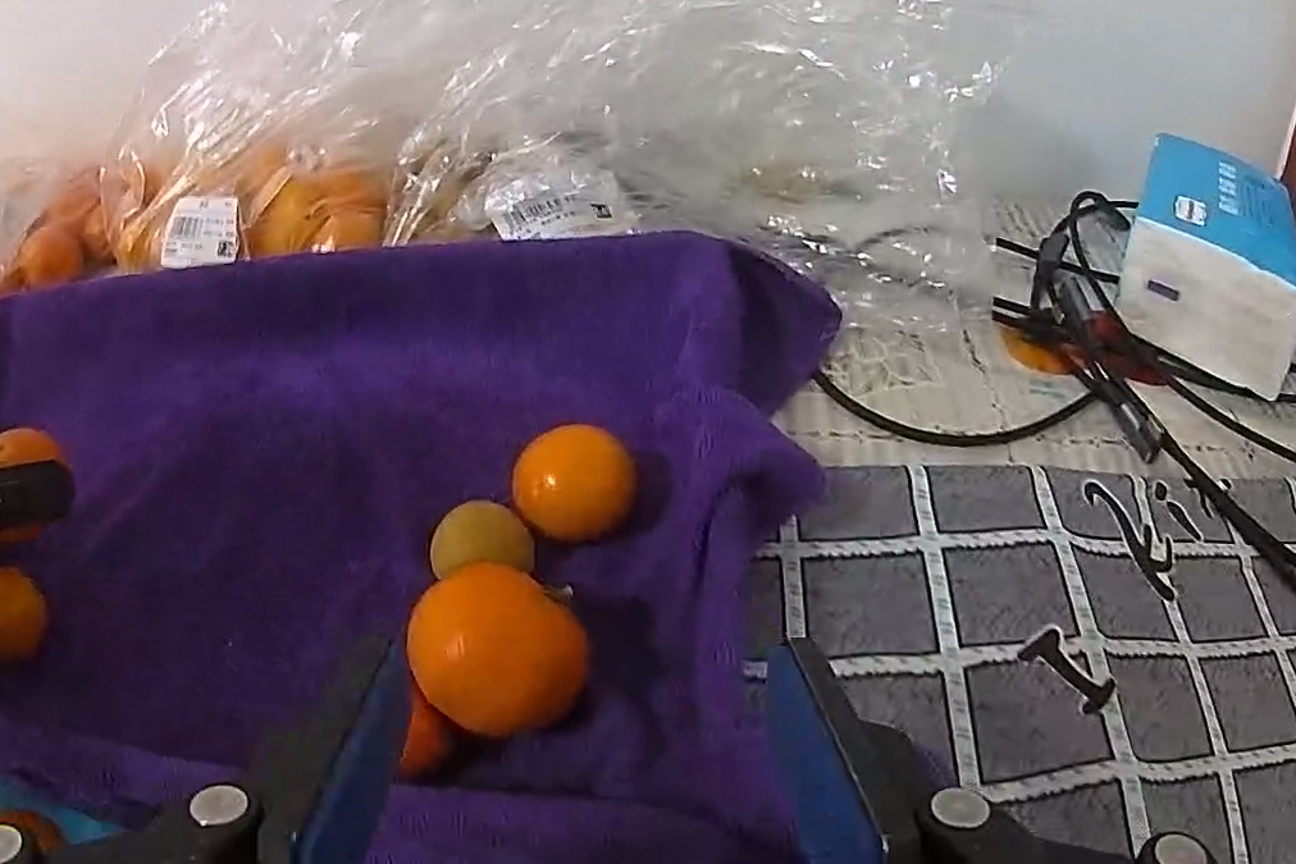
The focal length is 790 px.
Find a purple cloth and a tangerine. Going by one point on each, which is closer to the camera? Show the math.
Purple cloth: pixel (269, 434), depth ≈ 26.5 cm
Tangerine: pixel (497, 654), depth ≈ 16.5 cm
Depths: 16.5 < 26.5
Closer: tangerine
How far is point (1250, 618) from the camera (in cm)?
18.4
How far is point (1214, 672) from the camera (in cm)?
17.4
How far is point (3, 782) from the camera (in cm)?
17.5
